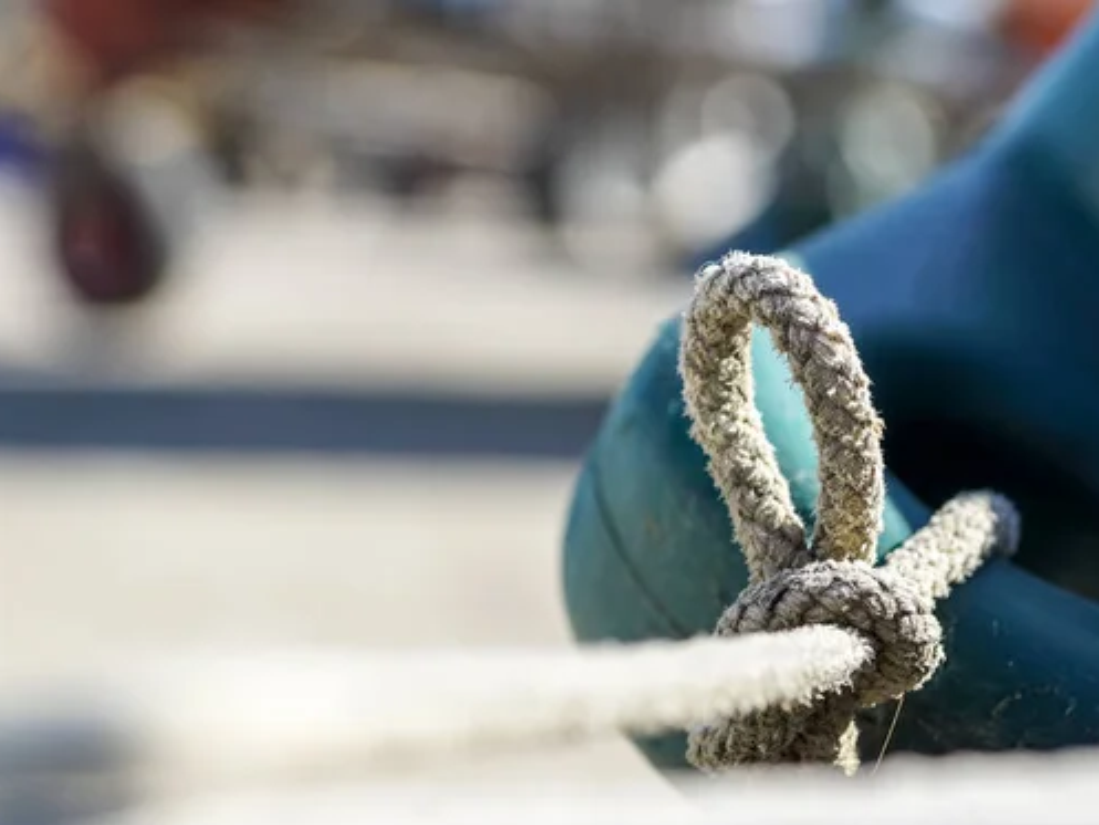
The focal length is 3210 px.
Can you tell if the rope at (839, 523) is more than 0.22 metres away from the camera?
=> yes
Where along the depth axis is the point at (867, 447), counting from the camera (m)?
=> About 0.528 metres from the camera.
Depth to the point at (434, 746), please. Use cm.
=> The depth is 38.3 centimetres.
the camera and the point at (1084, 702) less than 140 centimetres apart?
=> yes
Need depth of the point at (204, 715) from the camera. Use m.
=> It's about 0.364 metres away.
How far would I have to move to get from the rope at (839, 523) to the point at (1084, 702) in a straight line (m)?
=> It's about 0.074 metres.
